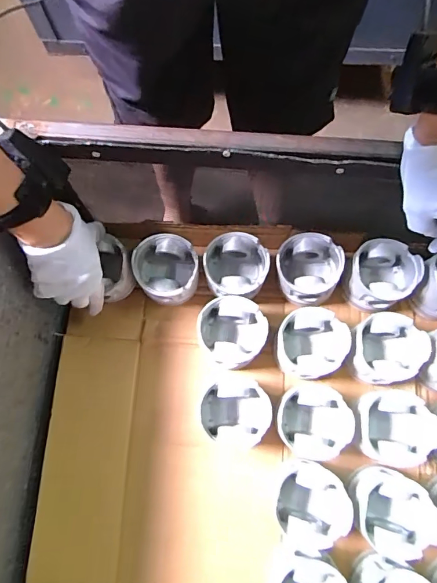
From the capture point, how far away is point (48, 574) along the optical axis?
56.9cm

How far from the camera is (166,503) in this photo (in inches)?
22.93

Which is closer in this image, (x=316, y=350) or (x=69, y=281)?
(x=69, y=281)

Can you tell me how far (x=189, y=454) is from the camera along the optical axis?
1.956 ft

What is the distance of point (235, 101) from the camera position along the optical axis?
669 mm

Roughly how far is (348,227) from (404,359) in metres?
0.27

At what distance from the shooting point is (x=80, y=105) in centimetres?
126.8

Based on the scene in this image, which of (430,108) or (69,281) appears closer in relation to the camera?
(430,108)

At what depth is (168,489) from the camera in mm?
587

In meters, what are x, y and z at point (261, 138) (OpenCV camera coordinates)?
(0.045, -0.160, 0.430)

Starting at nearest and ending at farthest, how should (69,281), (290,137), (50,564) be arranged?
1. (290,137)
2. (69,281)
3. (50,564)

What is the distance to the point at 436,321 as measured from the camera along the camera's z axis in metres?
0.63

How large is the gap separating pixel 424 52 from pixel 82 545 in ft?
2.35

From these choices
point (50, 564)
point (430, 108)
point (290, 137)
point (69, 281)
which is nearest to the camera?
point (430, 108)

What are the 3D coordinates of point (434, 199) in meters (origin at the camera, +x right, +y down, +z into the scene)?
(0.211, -0.090, 0.400)

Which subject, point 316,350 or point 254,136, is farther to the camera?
point 316,350

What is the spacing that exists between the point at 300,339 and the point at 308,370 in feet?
0.16

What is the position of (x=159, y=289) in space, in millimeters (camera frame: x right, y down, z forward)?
(-84, -3, 588)

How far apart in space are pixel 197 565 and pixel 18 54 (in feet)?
4.32

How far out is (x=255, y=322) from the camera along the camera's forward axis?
0.59 metres

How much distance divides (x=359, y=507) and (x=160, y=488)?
0.27 metres

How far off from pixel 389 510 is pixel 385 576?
80 millimetres

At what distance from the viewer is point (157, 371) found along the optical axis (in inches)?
24.24
